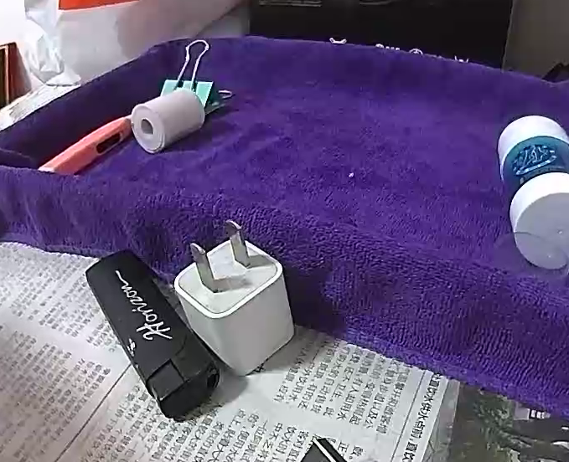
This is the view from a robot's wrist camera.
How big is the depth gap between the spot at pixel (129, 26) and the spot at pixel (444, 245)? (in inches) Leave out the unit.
8.1
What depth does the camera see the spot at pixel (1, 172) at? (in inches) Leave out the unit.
8.6
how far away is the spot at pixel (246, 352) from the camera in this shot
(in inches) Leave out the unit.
5.9
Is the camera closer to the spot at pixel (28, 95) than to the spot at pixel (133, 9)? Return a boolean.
False
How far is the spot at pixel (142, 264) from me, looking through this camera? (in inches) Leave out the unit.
7.5
